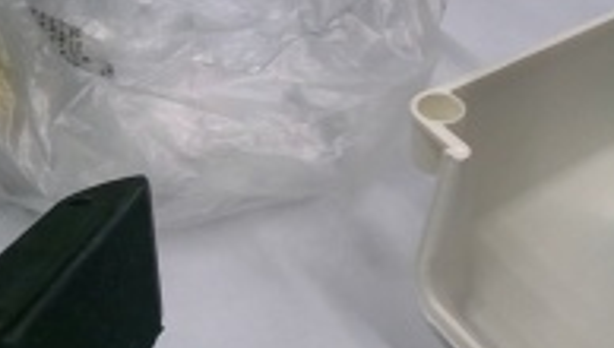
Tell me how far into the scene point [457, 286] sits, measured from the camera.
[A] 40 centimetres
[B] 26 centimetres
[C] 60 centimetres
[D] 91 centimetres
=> B
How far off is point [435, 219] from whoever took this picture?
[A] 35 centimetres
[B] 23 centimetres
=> B
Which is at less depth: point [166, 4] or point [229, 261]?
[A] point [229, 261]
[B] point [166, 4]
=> A
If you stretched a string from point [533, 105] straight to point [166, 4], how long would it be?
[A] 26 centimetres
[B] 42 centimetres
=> A
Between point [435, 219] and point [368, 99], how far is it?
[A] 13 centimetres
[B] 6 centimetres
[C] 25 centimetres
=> B
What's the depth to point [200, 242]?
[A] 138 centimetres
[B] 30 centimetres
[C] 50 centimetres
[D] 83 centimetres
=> B
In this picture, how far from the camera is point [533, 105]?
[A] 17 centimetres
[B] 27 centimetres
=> B
